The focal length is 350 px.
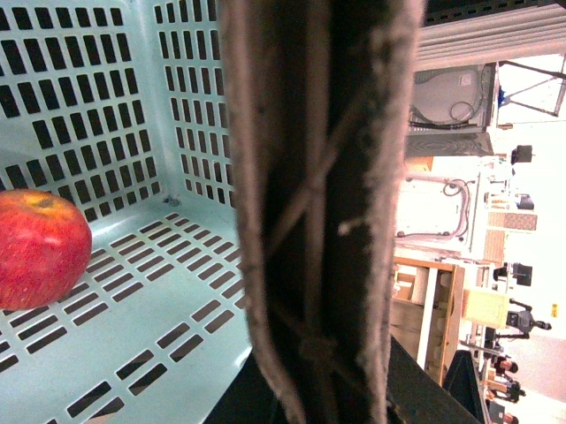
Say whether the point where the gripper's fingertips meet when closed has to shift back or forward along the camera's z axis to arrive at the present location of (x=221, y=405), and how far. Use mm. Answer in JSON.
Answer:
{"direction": "back", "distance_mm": 35}

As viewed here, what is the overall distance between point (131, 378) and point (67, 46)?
0.760 feet

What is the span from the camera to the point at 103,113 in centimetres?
28.3

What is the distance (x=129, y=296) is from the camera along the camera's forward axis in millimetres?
264

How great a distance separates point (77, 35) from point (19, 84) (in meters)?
0.053

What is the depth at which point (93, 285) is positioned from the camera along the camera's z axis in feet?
0.889

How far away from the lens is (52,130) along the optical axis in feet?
0.849

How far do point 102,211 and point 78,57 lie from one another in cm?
12.9

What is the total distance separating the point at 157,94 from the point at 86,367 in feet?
0.714

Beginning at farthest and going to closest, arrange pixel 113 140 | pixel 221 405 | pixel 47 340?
pixel 113 140
pixel 47 340
pixel 221 405

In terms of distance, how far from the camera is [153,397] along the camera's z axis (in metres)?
0.201

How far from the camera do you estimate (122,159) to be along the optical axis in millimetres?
308

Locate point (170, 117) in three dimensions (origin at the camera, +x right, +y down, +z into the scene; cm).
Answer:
(-10.0, -8.7, 31.2)

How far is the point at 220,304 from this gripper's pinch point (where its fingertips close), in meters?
0.173

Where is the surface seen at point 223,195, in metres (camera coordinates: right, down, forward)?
(-0.056, -0.020, 0.332)

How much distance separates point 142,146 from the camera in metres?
0.318

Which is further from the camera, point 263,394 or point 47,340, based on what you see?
point 47,340

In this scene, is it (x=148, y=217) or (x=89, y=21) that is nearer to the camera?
(x=89, y=21)

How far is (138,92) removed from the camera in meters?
0.297

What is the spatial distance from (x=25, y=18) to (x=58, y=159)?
0.309ft

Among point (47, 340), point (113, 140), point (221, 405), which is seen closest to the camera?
point (221, 405)

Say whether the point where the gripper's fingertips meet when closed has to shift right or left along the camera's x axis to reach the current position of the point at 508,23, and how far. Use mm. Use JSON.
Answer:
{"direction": "right", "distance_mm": 440}

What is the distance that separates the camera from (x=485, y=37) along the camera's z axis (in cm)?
75.4

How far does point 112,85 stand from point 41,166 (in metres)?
0.084

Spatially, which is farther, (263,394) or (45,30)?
(45,30)

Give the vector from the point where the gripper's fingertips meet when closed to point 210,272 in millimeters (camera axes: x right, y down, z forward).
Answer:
(-68, 24, 187)

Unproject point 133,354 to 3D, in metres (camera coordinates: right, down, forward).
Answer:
(-0.094, 0.088, 0.222)
